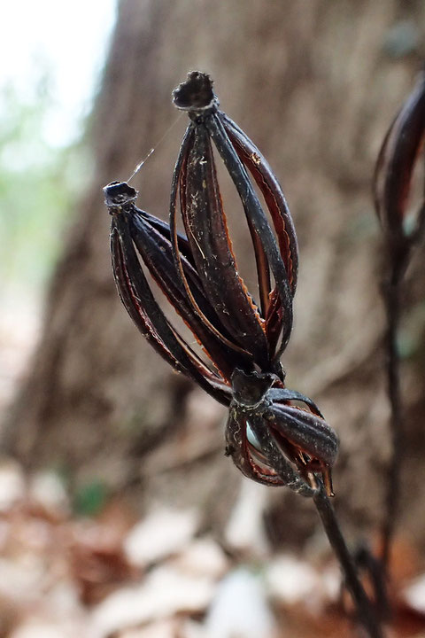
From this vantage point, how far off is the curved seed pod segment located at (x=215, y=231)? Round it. I'd say 4in.
